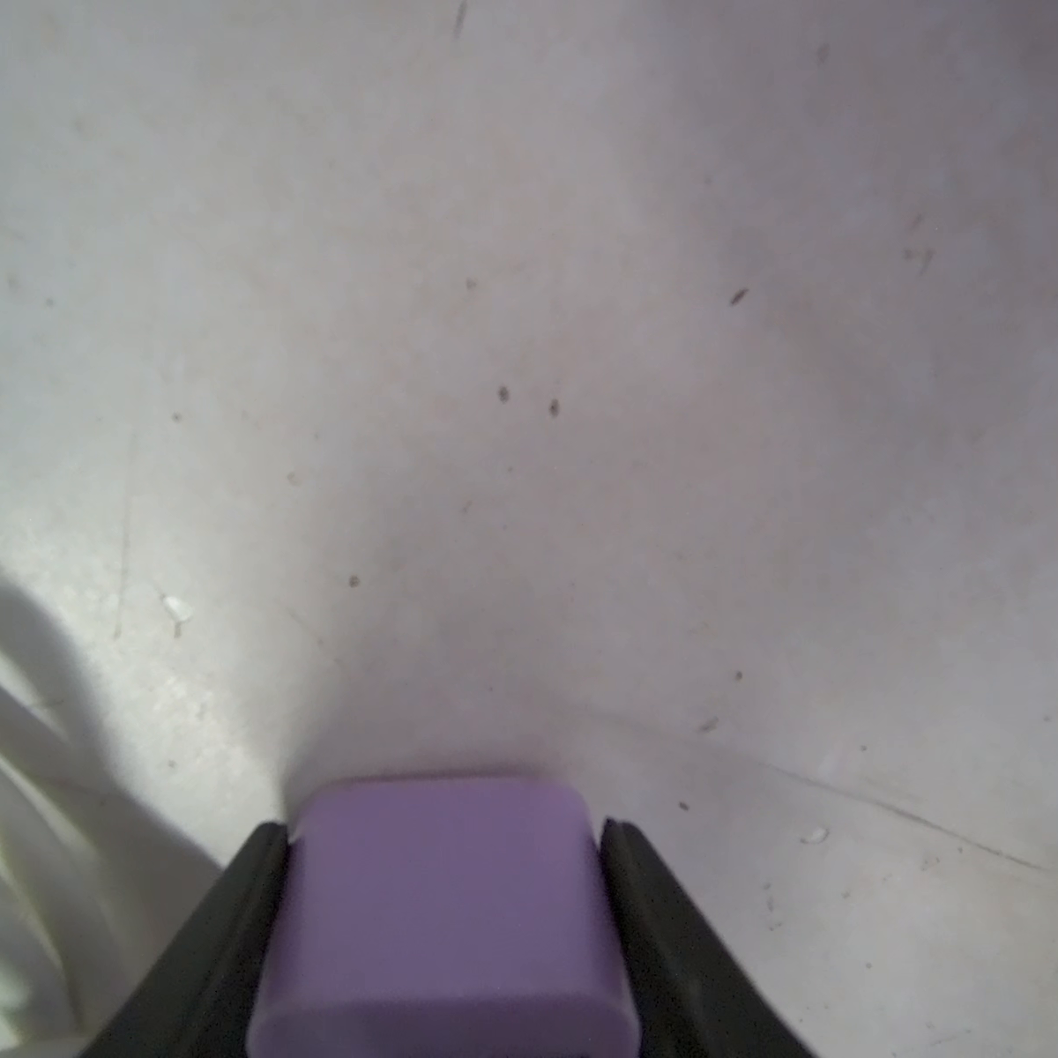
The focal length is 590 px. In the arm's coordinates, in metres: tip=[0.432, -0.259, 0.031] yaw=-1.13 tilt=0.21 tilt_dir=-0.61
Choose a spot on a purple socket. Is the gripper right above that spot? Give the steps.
Purple socket: pixel (443, 918)
Spot straight below the gripper: (453, 857)
Gap right in the picture ≈ -0.004 m
Gap up in the picture ≈ 0.010 m, ignoring height (the point only appears below the landing spot because of the viewpoint)
Picture right, in the arm's axes = (cos(yaw), sin(yaw)) = (cos(-1.13), sin(-1.13)) = (0.427, -0.904)
Picture up, in the arm's axes = (-sin(yaw), cos(yaw)) = (0.904, 0.427)
Move = gap right × picture right + gap up × picture up = -0.004 × (0.427, -0.904) + 0.010 × (0.904, 0.427) = (0.007, 0.008) m
Goal = tip + move = (0.432, -0.259) + (0.007, 0.008) = (0.439, -0.251) m
Distance to move = √(0.007² + 0.008²) = 0.011 m
Lined up (within 0.02 m)? 0.011 < 0.02, so yes
